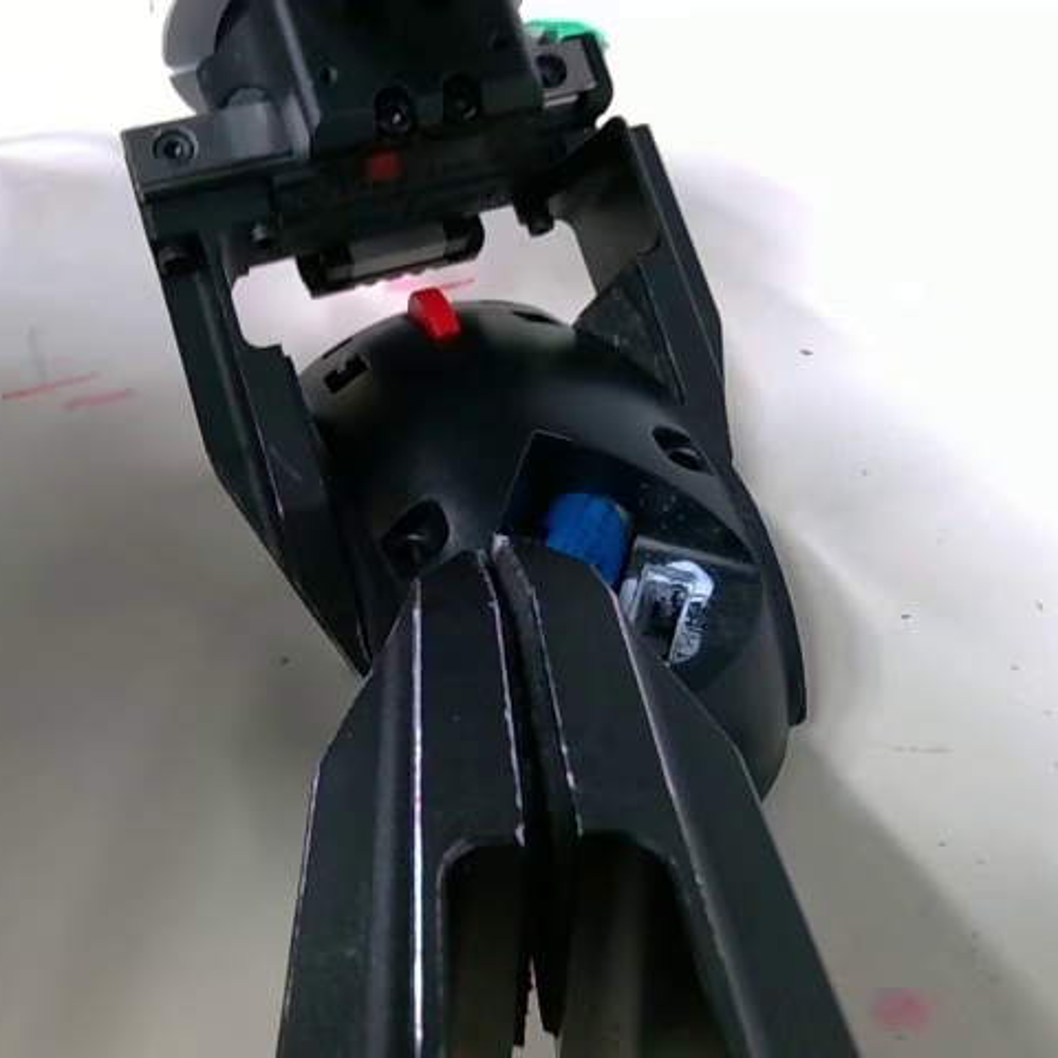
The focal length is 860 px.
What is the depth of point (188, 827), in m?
0.121
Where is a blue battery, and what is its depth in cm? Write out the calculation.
Position in the image: (587, 527)
Opposite edges: (553, 505), (627, 554)
Apparent size = √((627 - 553)² + (554 - 505)²) = 89 px
True size ≈ 1.3 cm
Distance from the camera = focal length · true size / apparent size = 860 · 1.3 / 89 = 12.6 cm
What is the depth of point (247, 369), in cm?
13.3
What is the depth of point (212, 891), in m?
0.114
